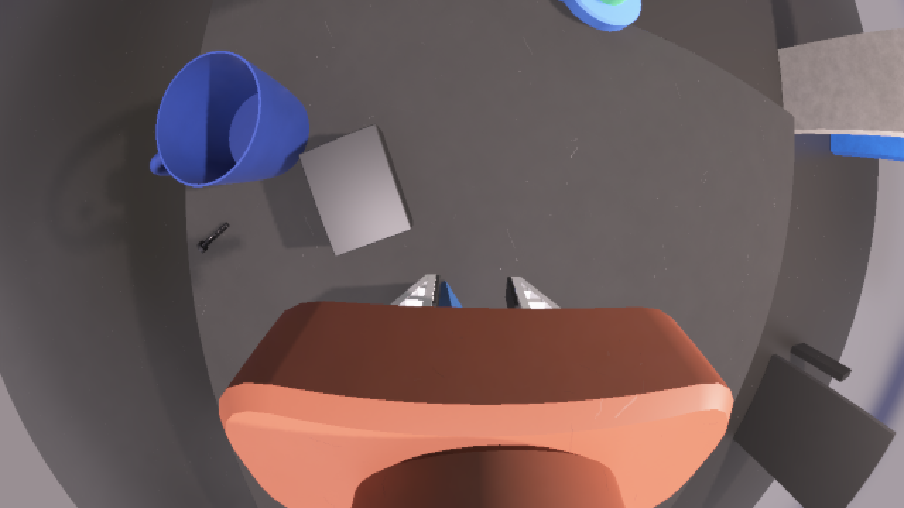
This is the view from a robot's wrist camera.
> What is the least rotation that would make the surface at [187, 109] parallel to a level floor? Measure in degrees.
89°
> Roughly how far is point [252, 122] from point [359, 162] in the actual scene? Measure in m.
0.13 m
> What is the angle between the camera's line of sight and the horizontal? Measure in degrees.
76°
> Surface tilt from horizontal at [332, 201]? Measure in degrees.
0°
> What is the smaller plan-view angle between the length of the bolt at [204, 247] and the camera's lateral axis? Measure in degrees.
30°
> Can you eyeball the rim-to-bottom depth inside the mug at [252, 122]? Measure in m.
0.10 m
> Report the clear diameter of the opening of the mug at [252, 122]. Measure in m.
0.09 m
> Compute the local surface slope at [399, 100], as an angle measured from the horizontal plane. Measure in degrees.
0°
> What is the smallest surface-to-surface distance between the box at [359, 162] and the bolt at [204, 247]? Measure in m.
0.11 m
